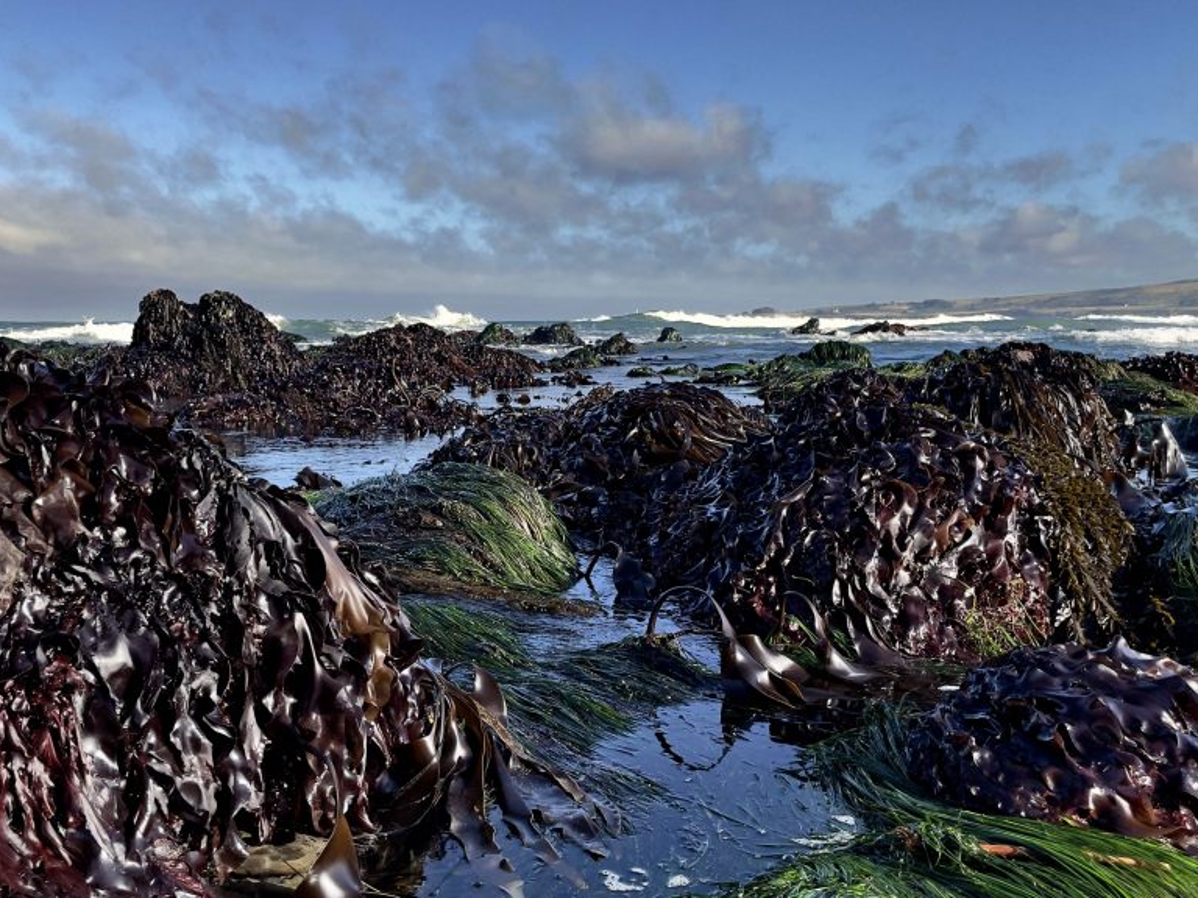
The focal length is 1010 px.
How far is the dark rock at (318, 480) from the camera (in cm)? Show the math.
Opposite edges: (299, 470), (341, 488)
Physical size ~ 29.0 cm
Size in pixels = sqrt((341 - 299)**2 + (488 - 470)**2) = 46 px
Depth = focal length * physical size / size in pixels = 1010 * 29.0 / 46 = 636.7 cm
